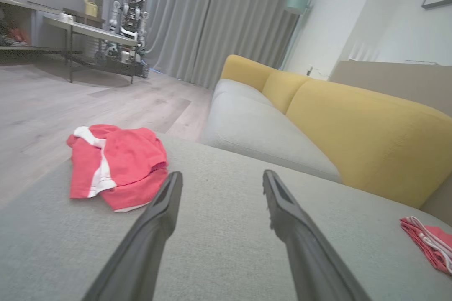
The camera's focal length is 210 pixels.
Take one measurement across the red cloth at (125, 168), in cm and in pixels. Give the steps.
Actual size ≈ 12.6 cm
Endpoints: (73, 168), (165, 168)
Size in the image = 165 - 73 = 92 px
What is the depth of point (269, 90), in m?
2.35
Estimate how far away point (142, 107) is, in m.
1.70
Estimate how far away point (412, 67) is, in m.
1.03
